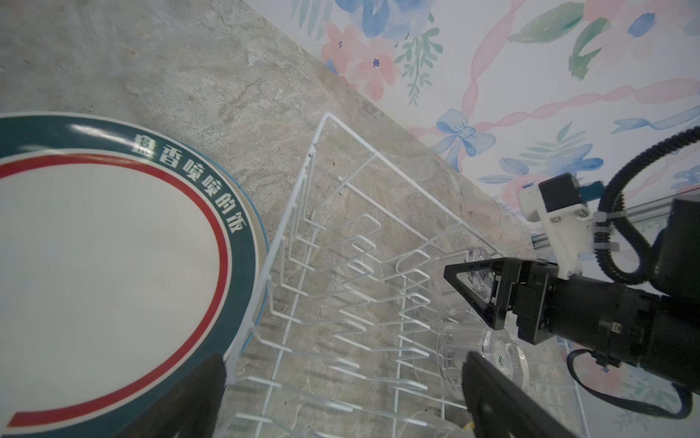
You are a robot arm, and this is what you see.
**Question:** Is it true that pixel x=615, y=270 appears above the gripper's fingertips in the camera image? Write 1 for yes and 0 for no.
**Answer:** 1

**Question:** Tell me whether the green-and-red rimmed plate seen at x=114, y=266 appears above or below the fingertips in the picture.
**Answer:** above

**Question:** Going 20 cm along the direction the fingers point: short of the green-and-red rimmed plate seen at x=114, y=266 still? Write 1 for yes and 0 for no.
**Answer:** 0

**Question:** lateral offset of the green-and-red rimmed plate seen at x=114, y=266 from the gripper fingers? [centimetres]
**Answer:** 16.2 to the left

